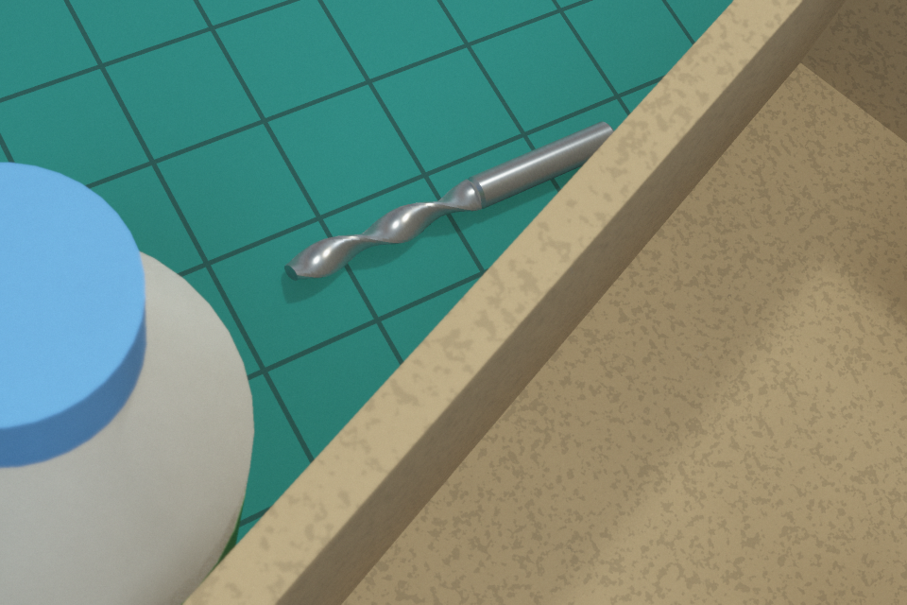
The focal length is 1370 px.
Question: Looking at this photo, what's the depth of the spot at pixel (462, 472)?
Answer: 285 millimetres

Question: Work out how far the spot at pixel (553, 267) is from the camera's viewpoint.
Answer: 175 millimetres

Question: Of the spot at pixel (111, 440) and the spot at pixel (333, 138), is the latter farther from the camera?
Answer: yes

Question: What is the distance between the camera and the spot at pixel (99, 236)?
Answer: 145 millimetres

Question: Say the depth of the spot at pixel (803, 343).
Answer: 314 millimetres

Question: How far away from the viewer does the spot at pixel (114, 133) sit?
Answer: 306 millimetres

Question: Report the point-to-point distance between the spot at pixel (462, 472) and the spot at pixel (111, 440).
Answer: 138 millimetres

